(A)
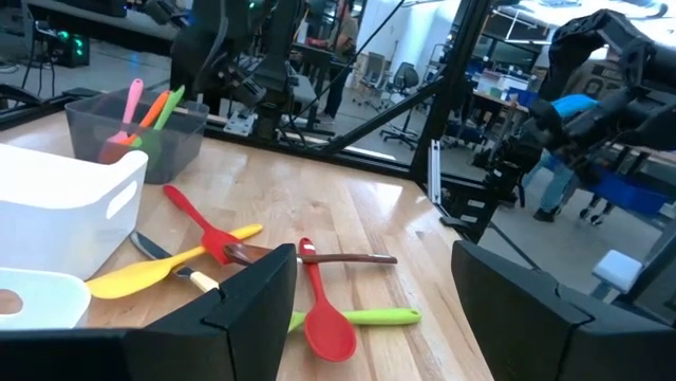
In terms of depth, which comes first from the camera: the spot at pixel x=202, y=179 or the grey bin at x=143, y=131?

the grey bin at x=143, y=131

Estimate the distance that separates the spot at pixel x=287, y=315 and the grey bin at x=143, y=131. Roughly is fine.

0.42 m

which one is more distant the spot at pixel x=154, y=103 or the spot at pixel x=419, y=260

the spot at pixel x=154, y=103

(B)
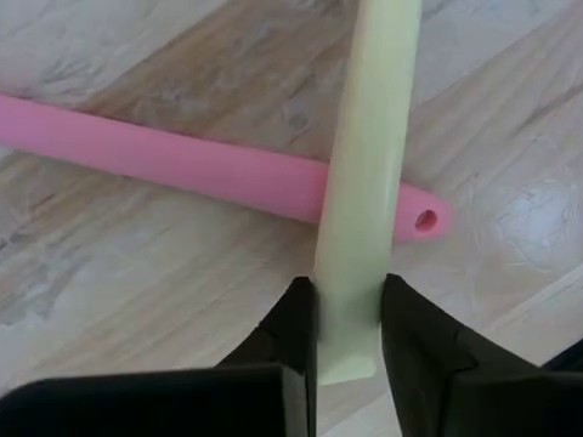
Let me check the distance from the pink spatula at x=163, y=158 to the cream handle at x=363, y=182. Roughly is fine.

0.05 m

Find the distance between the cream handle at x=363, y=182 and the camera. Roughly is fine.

0.09 m

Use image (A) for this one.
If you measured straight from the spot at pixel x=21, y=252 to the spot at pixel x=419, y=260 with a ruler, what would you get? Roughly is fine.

0.42 m

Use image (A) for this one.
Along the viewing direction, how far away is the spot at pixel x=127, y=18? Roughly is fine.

0.96 m

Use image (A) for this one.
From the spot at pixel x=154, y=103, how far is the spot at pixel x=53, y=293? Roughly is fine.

0.44 m

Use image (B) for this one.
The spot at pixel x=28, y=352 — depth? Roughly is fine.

0.11 m

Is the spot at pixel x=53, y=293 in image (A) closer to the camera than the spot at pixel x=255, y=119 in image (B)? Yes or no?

no

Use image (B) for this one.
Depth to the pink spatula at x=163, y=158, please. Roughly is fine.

0.09 m

